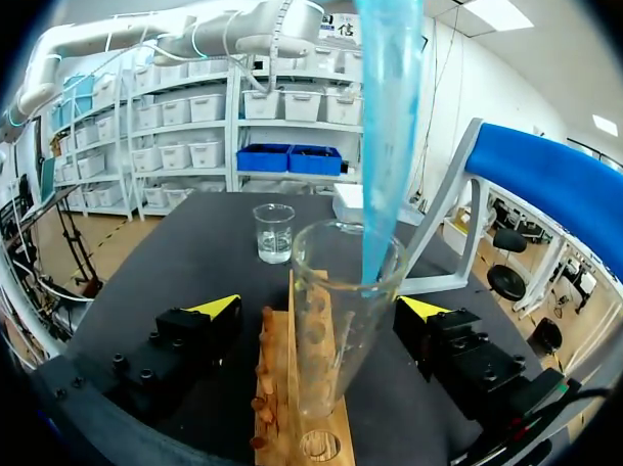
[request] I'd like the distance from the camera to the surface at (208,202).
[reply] ~549 mm
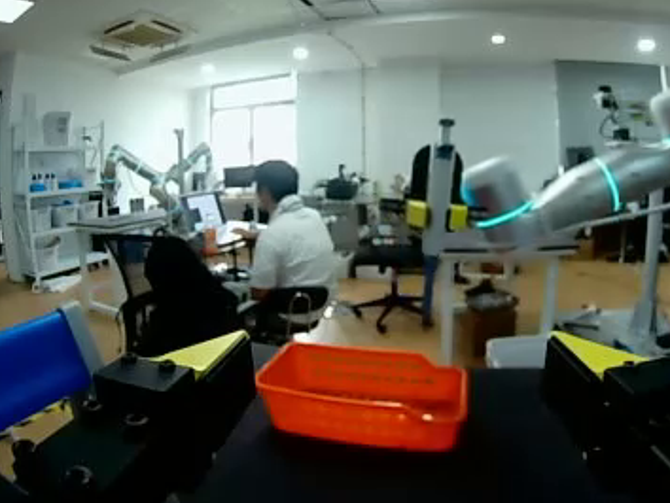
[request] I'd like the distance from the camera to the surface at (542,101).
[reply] ~4483 mm
